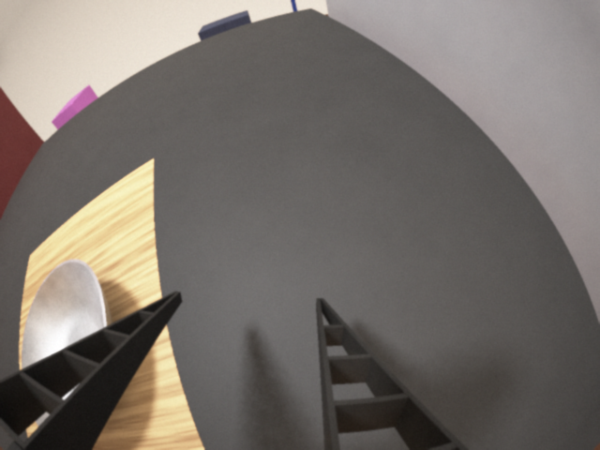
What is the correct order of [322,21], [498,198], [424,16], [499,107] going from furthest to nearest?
[322,21] → [424,16] → [499,107] → [498,198]

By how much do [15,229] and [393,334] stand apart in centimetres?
81.7

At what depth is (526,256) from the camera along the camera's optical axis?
141mm

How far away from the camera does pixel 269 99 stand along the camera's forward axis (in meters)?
0.31

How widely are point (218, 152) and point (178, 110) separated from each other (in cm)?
18.1

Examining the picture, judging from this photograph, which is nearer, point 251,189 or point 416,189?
point 416,189

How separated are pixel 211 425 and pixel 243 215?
16.6cm

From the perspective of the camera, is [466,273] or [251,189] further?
[251,189]

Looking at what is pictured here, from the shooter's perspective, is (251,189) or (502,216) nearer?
(502,216)

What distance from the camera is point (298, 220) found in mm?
198

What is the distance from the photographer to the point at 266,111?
293 mm

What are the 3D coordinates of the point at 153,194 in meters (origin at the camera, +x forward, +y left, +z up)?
(0.255, 0.167, 0.035)

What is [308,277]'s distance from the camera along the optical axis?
0.566 feet

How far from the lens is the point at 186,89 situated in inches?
16.03

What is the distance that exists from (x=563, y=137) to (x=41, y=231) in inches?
29.97

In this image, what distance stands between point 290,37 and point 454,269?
55.3 cm

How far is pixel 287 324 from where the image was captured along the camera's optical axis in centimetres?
15.7

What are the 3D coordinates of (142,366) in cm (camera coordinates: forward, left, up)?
(15.4, 12.6, -11.2)

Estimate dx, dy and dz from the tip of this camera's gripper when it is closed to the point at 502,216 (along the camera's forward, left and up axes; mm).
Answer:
(45, -192, 44)

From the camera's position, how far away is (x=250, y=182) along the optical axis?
0.23 meters

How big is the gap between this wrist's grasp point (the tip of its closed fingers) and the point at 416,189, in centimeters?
15.7

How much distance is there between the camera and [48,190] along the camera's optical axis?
377mm

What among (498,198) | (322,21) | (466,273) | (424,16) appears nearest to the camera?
(466,273)

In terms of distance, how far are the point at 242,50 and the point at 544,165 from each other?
23.23 inches

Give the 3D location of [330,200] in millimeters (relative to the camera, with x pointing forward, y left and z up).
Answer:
(203, -24, 20)
